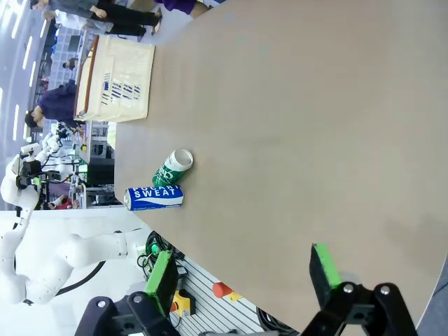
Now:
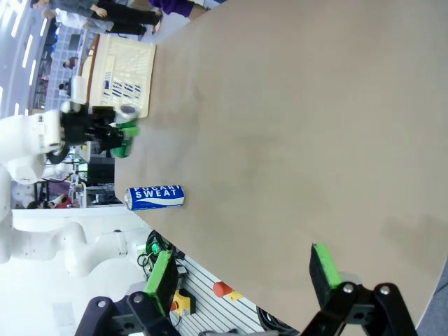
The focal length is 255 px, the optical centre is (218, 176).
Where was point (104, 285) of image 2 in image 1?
[104, 285]
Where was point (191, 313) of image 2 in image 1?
[191, 313]
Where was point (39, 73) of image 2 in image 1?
[39, 74]
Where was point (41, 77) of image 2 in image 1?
[41, 78]
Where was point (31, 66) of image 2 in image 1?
[31, 68]
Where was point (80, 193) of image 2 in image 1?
[80, 194]
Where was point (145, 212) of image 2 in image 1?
[144, 212]
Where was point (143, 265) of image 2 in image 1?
[142, 266]
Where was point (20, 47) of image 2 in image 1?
[20, 49]
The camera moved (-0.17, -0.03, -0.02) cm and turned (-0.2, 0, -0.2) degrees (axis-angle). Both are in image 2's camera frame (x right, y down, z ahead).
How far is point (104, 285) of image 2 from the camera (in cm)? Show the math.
Match in image 1: (104, 285)
Lens distortion: too large to triangulate
Depth ≈ 123.5 cm
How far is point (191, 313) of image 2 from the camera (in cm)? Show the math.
Match in image 1: (191, 313)
Lens distortion: too large to triangulate
Depth ≈ 76.8 cm
